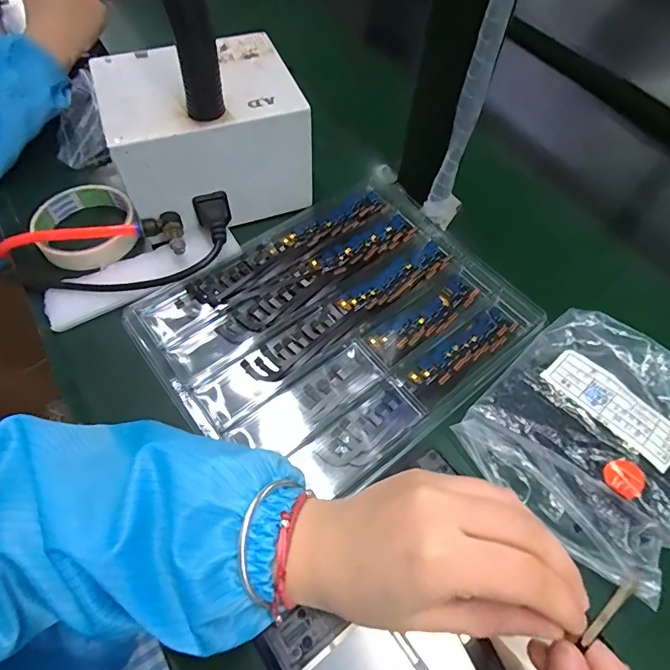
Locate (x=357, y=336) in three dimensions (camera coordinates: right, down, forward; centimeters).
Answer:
(1.8, 0.1, 35.4)

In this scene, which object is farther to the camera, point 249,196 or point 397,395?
point 249,196

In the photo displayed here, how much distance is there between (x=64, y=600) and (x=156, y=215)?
10.97 inches

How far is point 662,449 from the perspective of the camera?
30.5 cm

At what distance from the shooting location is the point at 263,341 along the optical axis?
1.130 ft

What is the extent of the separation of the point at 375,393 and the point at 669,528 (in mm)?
205

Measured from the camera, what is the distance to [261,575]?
0.699 ft

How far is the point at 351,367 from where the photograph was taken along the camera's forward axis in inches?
13.56

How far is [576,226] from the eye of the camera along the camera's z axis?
0.92 metres

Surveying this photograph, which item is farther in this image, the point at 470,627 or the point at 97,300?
the point at 97,300

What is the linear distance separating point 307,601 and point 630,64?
1.59 m

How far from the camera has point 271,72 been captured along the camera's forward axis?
0.36 meters

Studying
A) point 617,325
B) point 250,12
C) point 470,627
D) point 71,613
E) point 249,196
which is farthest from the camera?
point 250,12

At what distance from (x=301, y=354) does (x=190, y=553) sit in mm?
163

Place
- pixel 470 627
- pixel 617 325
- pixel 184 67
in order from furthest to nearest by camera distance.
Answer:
pixel 617 325 > pixel 184 67 > pixel 470 627

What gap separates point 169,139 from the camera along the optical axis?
326 millimetres

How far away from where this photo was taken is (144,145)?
324 millimetres

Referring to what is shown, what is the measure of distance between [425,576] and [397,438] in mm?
149

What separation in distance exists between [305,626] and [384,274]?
25.7cm

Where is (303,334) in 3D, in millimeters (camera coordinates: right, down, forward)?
(-25, -1, 352)

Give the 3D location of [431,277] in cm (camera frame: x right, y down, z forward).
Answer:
(8.2, -4.9, 38.5)

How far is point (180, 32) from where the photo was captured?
274mm

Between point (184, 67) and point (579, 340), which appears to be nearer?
point (184, 67)
